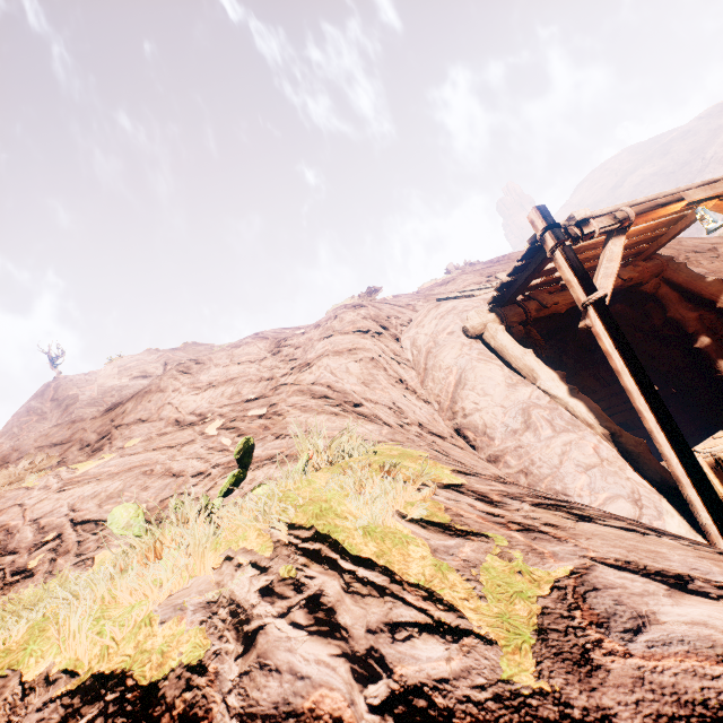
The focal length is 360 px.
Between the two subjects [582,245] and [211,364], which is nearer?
[582,245]

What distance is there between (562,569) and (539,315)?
23.0 ft

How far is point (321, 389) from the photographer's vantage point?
666cm

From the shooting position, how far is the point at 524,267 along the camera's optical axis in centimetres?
620

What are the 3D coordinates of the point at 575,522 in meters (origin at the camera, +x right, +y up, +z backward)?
(0.95, -0.71, -1.61)

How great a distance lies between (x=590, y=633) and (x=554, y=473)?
14.9ft

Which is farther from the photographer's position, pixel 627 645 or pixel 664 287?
pixel 664 287

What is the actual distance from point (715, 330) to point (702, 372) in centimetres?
118

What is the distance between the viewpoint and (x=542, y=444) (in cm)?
506

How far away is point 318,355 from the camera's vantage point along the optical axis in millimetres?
8008

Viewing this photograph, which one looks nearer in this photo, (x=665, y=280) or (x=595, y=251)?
(x=595, y=251)

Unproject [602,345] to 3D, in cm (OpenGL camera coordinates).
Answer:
(310, 21, -465)

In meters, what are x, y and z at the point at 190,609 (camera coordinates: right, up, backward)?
(-0.51, -0.74, -1.08)

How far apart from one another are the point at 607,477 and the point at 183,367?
984 centimetres

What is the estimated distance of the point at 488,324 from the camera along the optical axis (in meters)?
6.95

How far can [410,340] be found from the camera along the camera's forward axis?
7809 millimetres

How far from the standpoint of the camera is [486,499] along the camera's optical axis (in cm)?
185

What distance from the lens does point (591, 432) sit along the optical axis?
5109 mm

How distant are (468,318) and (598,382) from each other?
6.19m

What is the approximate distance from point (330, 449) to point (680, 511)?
438 centimetres

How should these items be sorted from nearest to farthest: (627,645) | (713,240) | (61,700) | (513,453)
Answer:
(627,645)
(61,700)
(513,453)
(713,240)

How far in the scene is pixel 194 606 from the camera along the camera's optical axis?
3.57ft

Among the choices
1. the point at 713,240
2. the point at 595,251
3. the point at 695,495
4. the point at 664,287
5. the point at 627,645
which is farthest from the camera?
the point at 713,240
